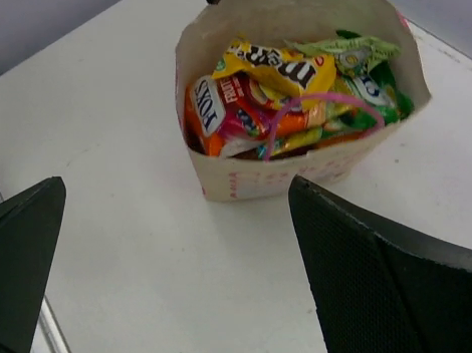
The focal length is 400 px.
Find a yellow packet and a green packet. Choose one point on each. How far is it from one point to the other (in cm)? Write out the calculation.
Yellow packet: pixel (288, 72), depth ≈ 36.3 cm
Green packet: pixel (358, 53), depth ≈ 36.8 cm
Difference in the image plane ≈ 6.9 cm
Depth difference = 36.8 - 36.3 = 0.5 cm
Straight-line distance = √(difference in the image plane² + depth difference²) = √(6.9² + 0.5²) = 6.9 cm
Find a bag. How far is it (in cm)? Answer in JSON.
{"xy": [300, 8], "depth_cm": 40.5}
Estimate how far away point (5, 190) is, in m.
0.63
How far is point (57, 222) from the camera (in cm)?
14.0
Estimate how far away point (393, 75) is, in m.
0.37
